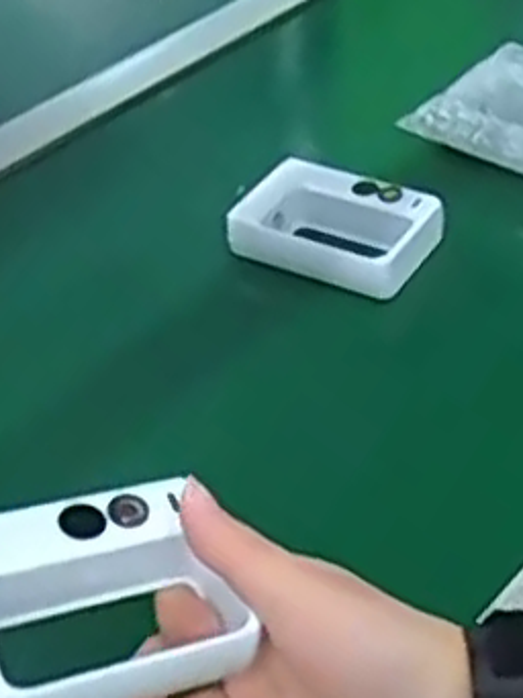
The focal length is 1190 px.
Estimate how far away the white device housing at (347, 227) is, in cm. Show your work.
Opposite edges: (241, 197), (429, 256)
Actual span ~ 10.2 cm
Apparent span = sqrt((429 - 241)**2 + (256 - 197)**2) = 197 px
Depth = focal length * actual span / apparent span = 1190 * 10.2 / 197 = 61.6 cm
